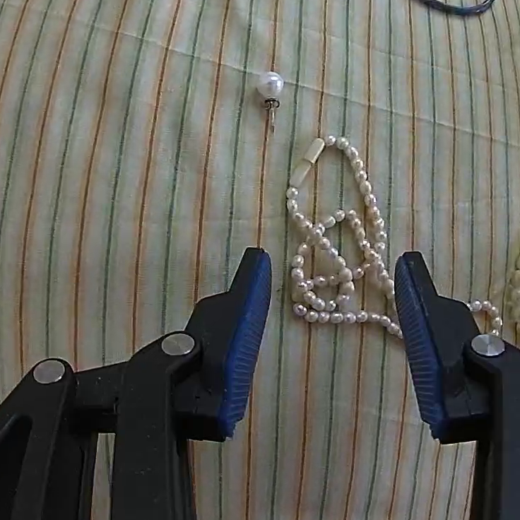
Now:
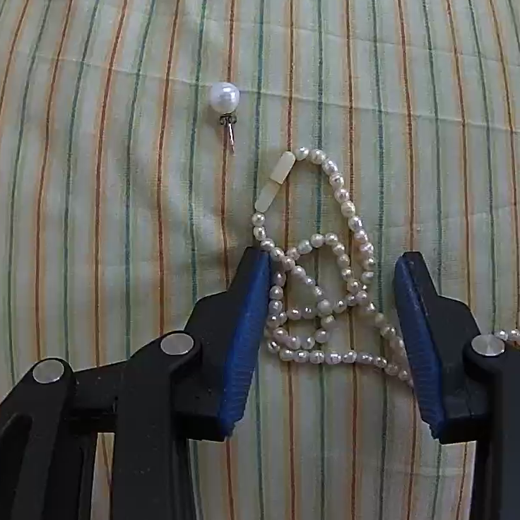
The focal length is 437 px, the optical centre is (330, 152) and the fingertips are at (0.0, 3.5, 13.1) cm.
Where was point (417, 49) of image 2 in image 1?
[422, 64]
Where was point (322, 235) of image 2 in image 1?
[344, 211]
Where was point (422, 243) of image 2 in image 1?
[419, 224]
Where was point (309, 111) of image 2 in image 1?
[337, 105]
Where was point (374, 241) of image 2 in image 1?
[384, 217]
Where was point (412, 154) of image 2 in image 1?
[414, 150]
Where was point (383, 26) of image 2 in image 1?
[397, 41]
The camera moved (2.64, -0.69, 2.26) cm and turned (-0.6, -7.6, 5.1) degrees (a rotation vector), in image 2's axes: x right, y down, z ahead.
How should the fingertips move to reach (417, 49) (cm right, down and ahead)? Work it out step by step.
In image 1: (422, 64)
Lens distortion: small
Corrected for the turn = (422, 64) rotated by (0.6, 7.6, -5.1) degrees = (476, 45)
Disparity in x = 476 - 417 = 59 px
Pixels from centre = 476 - 330 = 146 px
Depth = (focal length × move right - pixels from centre × move ahead) / disparity = (437 × 2.64 - 146 × 2.26) / 59 = (1153.68 - 329.96) / 59 = 823.72 / 59 = 14.0 cm
Right of the camera ≈ 2.9 cm
Down from the camera ≈ -3.4 cm
From the fingertips = (right, down, depth) - fingertips = (2.9, -3.4, 14.0) - (0.0, 3.5, 13.1) = (2.9, -6.9, 0.9) cm
If I closed now, would that point be between the fingertips? no
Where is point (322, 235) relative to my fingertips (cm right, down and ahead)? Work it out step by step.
In image 1: (344, 211)
Lens distortion: small
Corrected for the turn = (344, 211) rotated by (0.6, 7.6, -5.1) degrees = (408, 203)
Disparity in x = 408 - 322 = 86 px
Pixels from centre = 408 - 330 = 78 px
Depth = (focal length × move right - pixels from centre × move ahead) / disparity = (437 × 2.64 - 78 × 2.26) / 86 = (1153.68 - 176.28) / 86 = 977.4 / 86 = 11.4 cm
Right of the camera = (x - centre x) × depth / focal length = (322 - 330) × 11.4 / 437 = -0.2 cm
Down from the camera = (y - centre y) × depth / focal length = (235 - 152) × 11.4 / 437 = 2.2 cm
From the fingertips = (right, down, depth) - fingertips = (-0.2, 2.2, 11.4) - (0.0, 3.5, 13.1) = (-0.2, -1.3, -1.7) cm
If I closed now, would that point be between the fingertips? maybe
